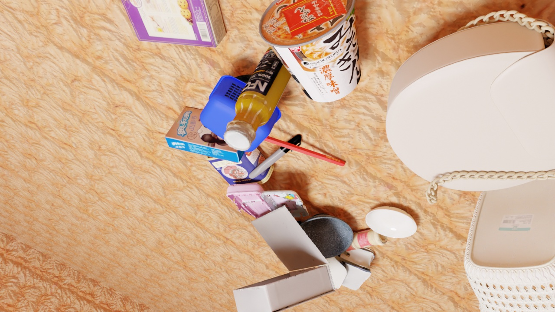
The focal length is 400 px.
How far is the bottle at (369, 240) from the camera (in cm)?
91.8
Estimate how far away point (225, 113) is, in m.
0.611
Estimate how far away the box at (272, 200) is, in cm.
88.4
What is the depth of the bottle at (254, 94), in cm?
57.4
